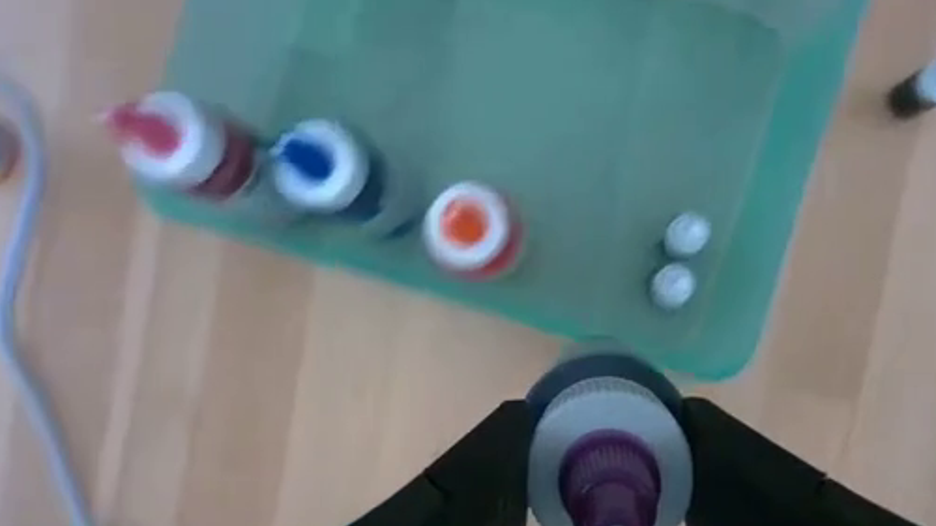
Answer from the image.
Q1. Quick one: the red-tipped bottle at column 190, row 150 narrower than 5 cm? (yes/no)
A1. Yes.

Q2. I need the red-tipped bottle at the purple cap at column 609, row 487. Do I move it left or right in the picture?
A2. Right.

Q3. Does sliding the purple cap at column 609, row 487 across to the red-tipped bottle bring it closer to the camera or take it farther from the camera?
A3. Farther.

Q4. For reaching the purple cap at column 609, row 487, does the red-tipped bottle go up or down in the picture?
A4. Down.

